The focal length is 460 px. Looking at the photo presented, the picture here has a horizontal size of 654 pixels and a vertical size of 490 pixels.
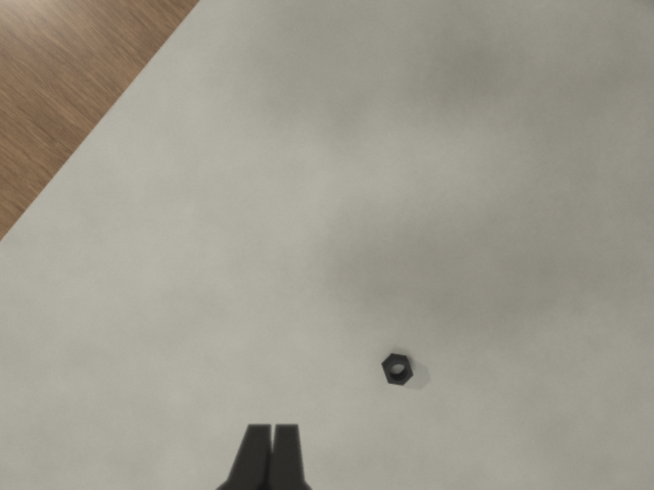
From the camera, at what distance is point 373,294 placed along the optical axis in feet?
0.897

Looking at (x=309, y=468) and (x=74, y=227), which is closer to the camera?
(x=74, y=227)

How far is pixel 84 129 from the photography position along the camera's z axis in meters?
0.954

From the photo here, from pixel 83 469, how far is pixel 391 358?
8.39 inches

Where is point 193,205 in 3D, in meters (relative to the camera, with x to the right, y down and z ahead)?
(-0.076, -0.022, 0.255)

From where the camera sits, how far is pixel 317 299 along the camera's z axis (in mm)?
272

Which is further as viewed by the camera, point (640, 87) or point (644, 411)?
point (644, 411)

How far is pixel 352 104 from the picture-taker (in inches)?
9.73

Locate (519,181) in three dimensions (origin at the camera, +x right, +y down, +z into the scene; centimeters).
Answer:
(10.7, -3.6, 26.2)

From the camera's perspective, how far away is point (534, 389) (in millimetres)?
294

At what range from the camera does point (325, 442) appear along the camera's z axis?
0.296m

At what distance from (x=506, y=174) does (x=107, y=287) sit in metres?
0.238

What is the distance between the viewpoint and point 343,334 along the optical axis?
278mm

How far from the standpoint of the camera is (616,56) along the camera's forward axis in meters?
0.249

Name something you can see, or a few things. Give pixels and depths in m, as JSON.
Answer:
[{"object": "nut", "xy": [401, 376], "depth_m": 0.282}]

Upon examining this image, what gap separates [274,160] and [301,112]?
0.098ft

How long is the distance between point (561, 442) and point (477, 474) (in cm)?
5.7
